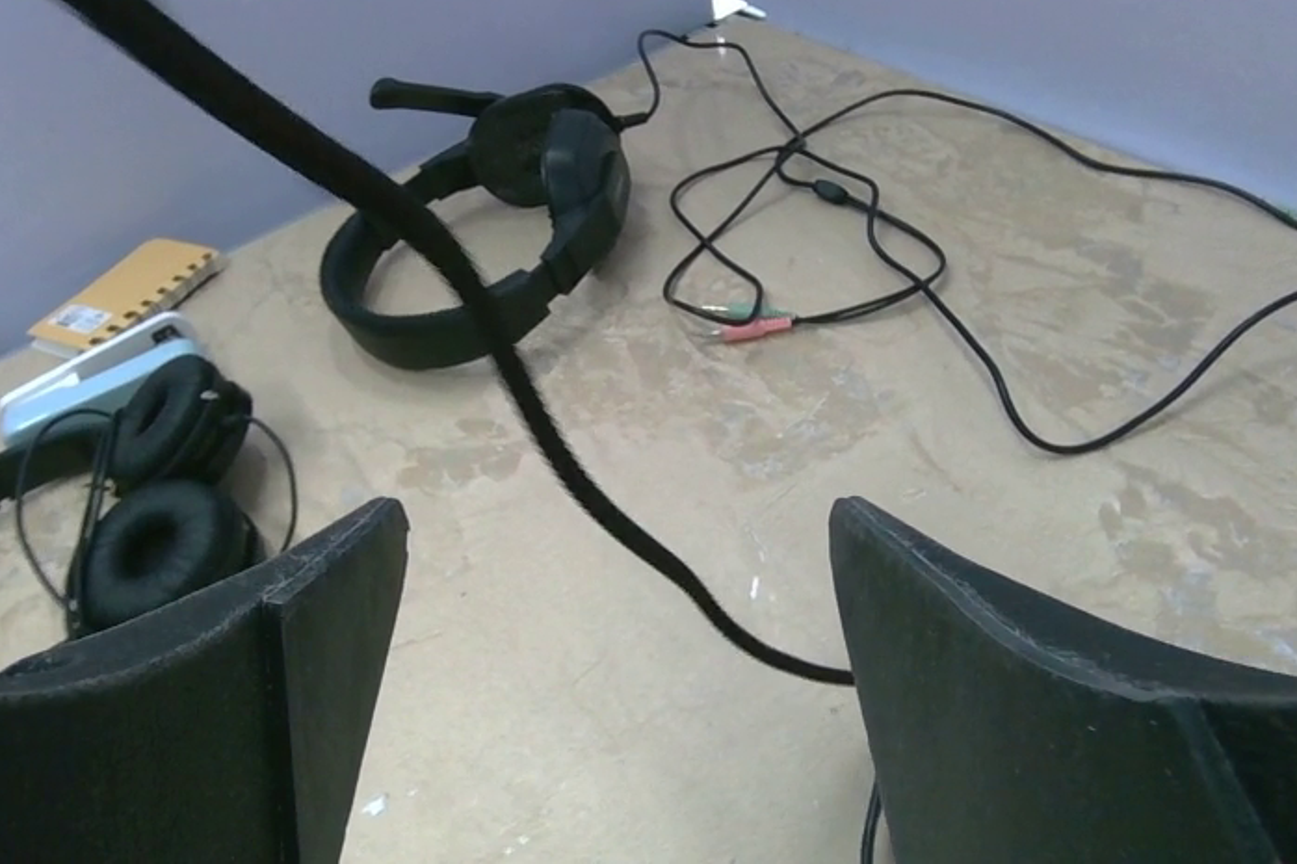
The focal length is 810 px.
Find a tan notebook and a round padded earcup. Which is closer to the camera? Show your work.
Tan notebook: pixel (168, 268), depth ~ 52.0 cm
Round padded earcup: pixel (173, 539), depth ~ 31.9 cm
Compare the depths: 31.9 < 52.0
Answer: round padded earcup
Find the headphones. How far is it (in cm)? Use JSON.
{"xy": [562, 158], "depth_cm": 40.7}
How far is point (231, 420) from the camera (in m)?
0.354
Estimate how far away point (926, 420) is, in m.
0.337
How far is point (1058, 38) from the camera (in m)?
0.462
